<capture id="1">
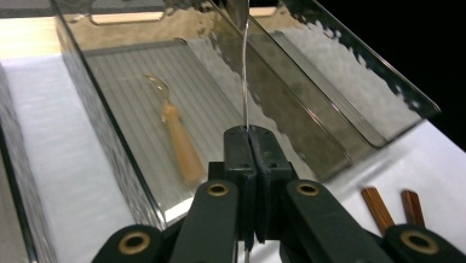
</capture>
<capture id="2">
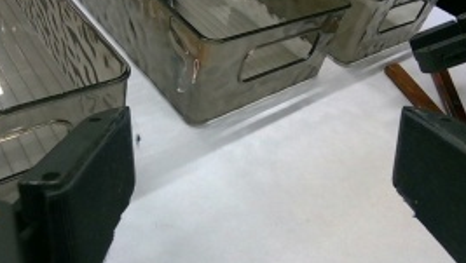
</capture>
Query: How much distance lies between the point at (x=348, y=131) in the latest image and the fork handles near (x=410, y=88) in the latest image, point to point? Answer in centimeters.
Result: That's roughly 9.8 centimeters.
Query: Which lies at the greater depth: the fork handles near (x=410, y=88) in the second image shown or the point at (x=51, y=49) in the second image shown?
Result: The fork handles near (x=410, y=88) in the second image shown, by depth.
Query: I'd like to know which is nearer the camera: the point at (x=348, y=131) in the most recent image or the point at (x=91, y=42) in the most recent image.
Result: The point at (x=91, y=42) in the most recent image is nearer.
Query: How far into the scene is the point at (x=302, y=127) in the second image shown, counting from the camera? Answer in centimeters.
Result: Close to 30.3 centimeters.
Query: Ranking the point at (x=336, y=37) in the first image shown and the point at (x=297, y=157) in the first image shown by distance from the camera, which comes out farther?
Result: The point at (x=336, y=37) in the first image shown, by depth.
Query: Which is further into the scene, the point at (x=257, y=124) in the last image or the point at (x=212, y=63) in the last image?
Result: That would be the point at (x=257, y=124) in the last image.
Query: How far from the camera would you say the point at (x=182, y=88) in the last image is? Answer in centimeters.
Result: The depth is 26.6 centimeters.
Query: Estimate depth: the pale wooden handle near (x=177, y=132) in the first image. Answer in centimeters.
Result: That's 25.4 centimeters.
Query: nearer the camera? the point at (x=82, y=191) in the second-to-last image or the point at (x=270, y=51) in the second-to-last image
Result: The nearer one is the point at (x=82, y=191) in the second-to-last image.
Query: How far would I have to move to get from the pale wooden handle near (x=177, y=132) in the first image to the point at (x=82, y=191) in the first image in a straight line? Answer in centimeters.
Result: I'd say 9.5 centimeters.
